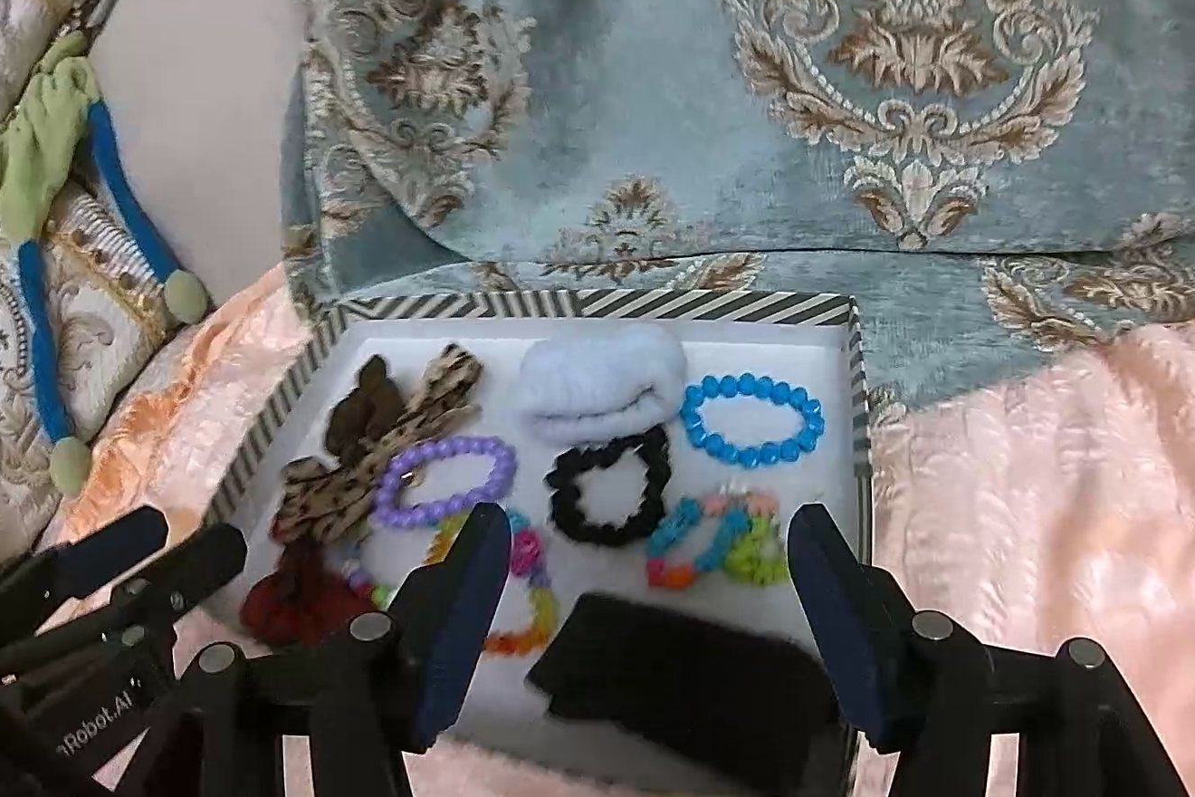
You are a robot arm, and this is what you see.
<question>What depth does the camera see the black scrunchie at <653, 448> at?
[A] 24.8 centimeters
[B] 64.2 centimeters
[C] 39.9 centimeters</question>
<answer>A</answer>
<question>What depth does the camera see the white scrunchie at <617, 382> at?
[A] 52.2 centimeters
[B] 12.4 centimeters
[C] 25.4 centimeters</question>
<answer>C</answer>
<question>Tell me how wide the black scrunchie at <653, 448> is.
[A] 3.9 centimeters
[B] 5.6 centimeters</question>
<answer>B</answer>
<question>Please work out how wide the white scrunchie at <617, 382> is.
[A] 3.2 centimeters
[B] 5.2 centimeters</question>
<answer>B</answer>
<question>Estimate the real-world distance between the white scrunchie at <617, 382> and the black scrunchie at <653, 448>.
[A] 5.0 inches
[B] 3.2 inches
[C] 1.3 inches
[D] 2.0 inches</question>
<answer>C</answer>
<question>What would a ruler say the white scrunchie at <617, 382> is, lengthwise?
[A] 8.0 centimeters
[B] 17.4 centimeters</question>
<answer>A</answer>
